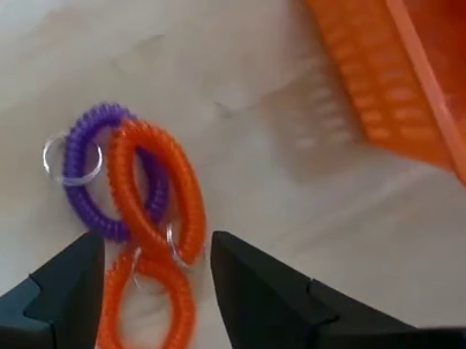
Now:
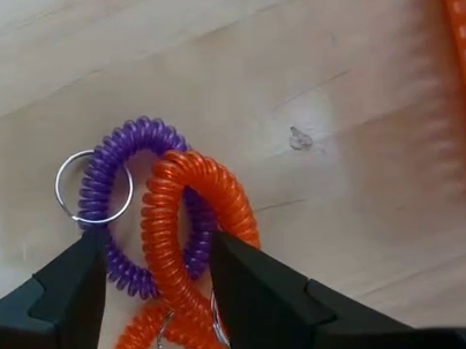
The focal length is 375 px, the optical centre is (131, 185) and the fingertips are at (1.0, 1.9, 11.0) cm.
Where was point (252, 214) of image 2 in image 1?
[193, 173]
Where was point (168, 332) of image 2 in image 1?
[140, 268]
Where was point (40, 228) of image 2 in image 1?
[33, 194]
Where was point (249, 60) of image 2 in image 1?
[179, 59]
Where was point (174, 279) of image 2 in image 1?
[140, 224]
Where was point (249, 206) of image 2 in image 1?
[191, 167]
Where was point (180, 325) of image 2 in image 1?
[149, 261]
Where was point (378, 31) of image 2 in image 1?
[267, 33]
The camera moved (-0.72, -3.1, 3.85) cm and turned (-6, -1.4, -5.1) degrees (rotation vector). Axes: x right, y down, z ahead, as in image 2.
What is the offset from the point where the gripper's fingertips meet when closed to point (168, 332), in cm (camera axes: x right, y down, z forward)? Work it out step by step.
Same point in image 1: (140, 268)
Lens distortion: small
Corrected for the turn = (140, 268) rotated by (6, 1.4, 5.1) degrees = (143, 229)
Shift in y = 229 − 332 = -103 px
Pixels from centre = 229 − 185 = 44 px
Depth = (focal length × move down − pixels from centre × move ahead) ÷ shift = (375 × (-3.1) − 44 × 3.85) ÷ (-103) = (-1162.5 − 169.4) ÷ (-103) = -1331.9 ÷ (-103) = 12.9 cm
Right of the camera = (x − centre x) × depth ÷ focal length = (168 − 131) × 12.9 ÷ 375 = 1.3 cm
Down from the camera = (y − centre y) × depth ÷ focal length = (332 − 185) × 12.9 ÷ 375 = 5.1 cm
Offset = (right, down, depth) − fingertips = (1.3, 5.1, 12.9) − (1.0, 1.9, 11.0) = (0.3, 3.2, 1.9) cm
If I closed now, would that point be between the fingertips? no
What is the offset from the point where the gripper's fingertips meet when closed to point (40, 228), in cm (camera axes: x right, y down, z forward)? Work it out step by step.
Same point in image 1: (33, 194)
Lens distortion: small
Corrected for the turn = (33, 194) rotated by (6, 1.4, 5.1) degrees = (44, 146)
Shift in y = 146 − 228 = -82 px
Pixels from centre = 146 − 185 = -39 px
Depth = (focal length × move down − pixels from centre × move ahead) ÷ shift = (375 × (-3.1) − (-39) × 3.85) ÷ (-82) = (-1162.5 − (-150.15)) ÷ (-82) = -1012.35 ÷ (-82) = 12.3 cm
Right of the camera = (x − centre x) × depth ÷ focal length = (40 − 131) × 12.3 ÷ 375 = -3.0 cm
Down from the camera = (y − centre y) × depth ÷ focal length = (228 − 185) × 12.3 ÷ 375 = 1.4 cm
Offset = (right, down, depth) − fingertips = (-3.0, 1.4, 12.3) − (1.0, 1.9, 11.0) = (-4.0, -0.5, 1.3) cm
If I closed now, would that point be between the fingertips? maybe
